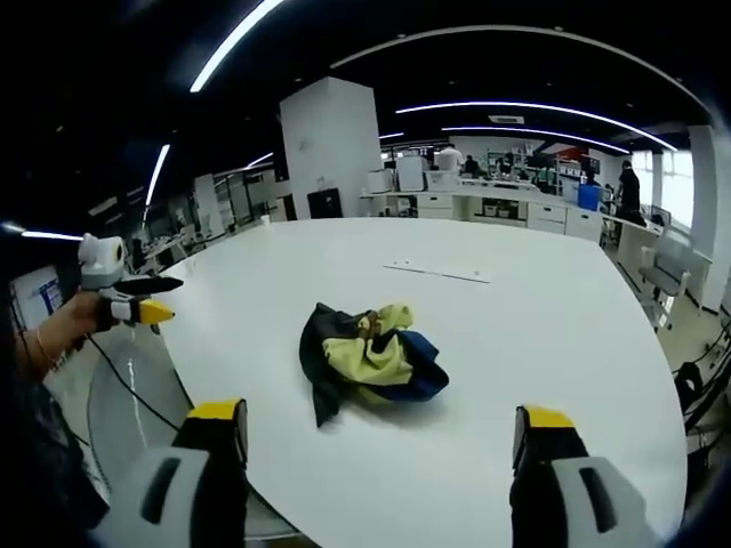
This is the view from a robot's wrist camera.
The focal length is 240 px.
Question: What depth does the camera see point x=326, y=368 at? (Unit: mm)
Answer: 309 mm.

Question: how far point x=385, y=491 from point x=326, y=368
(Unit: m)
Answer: 0.179 m.

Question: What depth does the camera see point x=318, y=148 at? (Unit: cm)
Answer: 258.9 cm.

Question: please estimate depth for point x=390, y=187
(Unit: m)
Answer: 2.623 m.

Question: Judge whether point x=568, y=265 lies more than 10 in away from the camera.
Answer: Yes.

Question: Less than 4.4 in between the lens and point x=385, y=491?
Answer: No.

